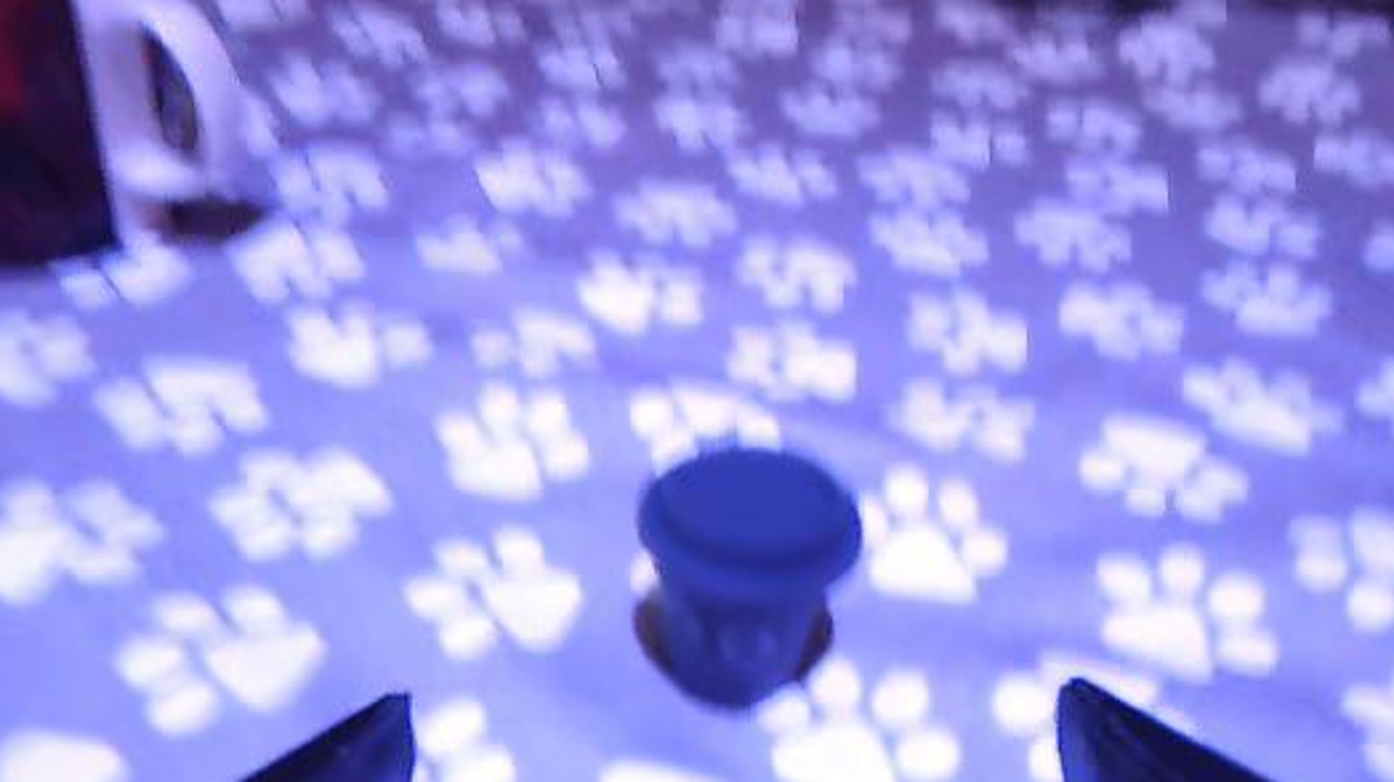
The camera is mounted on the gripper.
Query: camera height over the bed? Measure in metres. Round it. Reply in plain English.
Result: The camera is at 0.17 m.
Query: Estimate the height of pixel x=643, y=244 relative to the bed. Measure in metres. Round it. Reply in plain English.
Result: It's 0.00 m up.
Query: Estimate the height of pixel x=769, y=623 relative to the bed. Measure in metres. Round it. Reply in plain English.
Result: Its height is 0.03 m.
